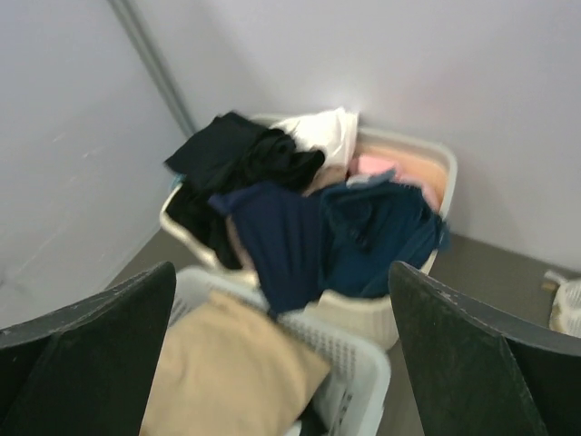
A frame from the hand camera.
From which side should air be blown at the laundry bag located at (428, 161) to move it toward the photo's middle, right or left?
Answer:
right
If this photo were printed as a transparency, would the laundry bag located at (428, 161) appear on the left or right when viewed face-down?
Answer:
left
